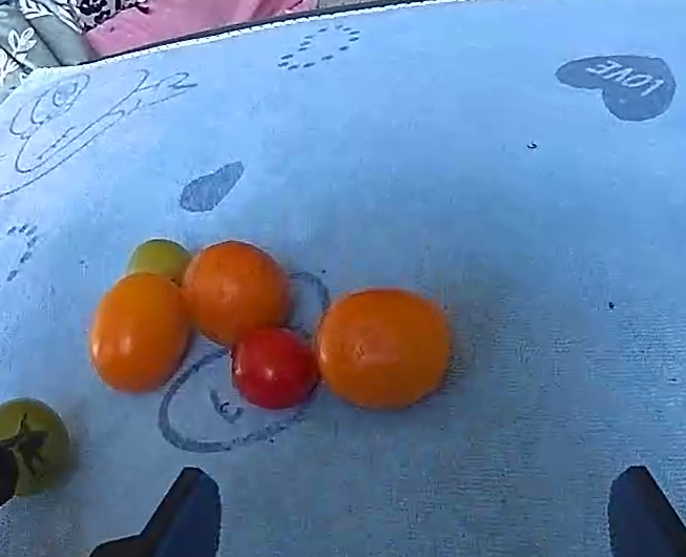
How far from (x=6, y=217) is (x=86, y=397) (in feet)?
0.613

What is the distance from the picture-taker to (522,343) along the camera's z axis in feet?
0.661

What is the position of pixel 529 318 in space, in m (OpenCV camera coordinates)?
(0.062, 0.013, 0.208)

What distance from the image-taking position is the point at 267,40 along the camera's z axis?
1.520ft

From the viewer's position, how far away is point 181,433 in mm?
212

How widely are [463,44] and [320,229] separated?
7.20 inches

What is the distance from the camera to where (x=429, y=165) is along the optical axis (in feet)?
0.938

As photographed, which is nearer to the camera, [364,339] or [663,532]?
[663,532]

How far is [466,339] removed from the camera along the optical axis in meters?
0.209

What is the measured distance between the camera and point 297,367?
202 millimetres

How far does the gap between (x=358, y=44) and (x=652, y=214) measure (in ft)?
0.841

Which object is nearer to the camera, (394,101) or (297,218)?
(297,218)

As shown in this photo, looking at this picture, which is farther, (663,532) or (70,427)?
(70,427)

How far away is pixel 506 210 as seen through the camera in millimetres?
249

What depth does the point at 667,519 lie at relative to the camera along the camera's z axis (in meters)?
0.087

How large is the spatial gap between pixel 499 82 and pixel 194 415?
0.231 metres

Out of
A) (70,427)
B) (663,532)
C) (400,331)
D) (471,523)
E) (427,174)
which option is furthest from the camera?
(427,174)

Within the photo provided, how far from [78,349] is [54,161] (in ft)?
0.615

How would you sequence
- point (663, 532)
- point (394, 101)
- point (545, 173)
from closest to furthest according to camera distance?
point (663, 532) < point (545, 173) < point (394, 101)

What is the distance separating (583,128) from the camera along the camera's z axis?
0.909ft

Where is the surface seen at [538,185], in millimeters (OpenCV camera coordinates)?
(80, -39, 256)

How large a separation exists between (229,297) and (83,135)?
258 mm

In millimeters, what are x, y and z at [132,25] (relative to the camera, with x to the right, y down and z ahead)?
(-413, -487, 1139)
